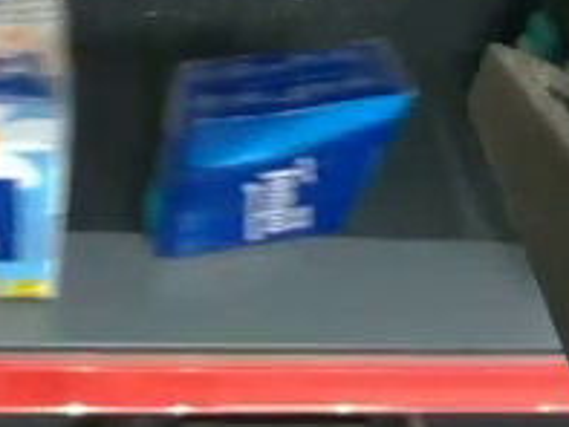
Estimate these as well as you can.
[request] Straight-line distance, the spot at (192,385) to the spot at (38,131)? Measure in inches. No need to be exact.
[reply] about 9 in
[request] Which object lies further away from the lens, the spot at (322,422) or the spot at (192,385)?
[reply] the spot at (322,422)
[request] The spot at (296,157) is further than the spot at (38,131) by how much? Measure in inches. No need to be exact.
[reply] about 5 in
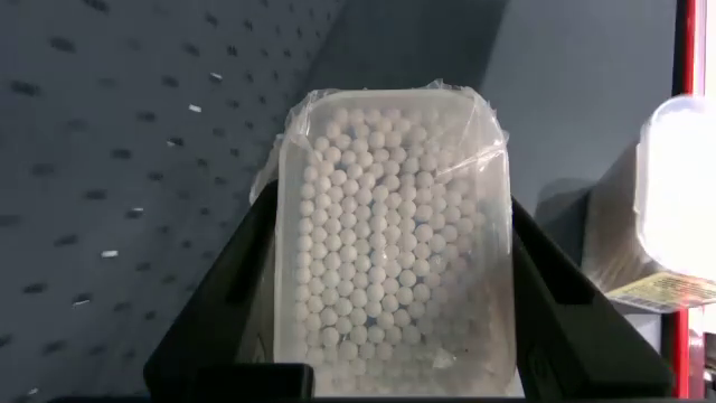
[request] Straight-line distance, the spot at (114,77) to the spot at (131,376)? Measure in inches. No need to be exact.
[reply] about 7 in
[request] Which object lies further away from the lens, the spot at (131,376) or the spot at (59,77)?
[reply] the spot at (131,376)
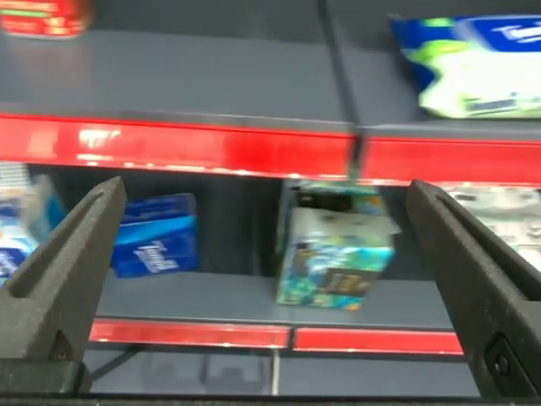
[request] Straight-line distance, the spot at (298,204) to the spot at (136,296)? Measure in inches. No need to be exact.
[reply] about 13 in
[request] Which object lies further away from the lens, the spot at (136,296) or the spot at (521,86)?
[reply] the spot at (136,296)
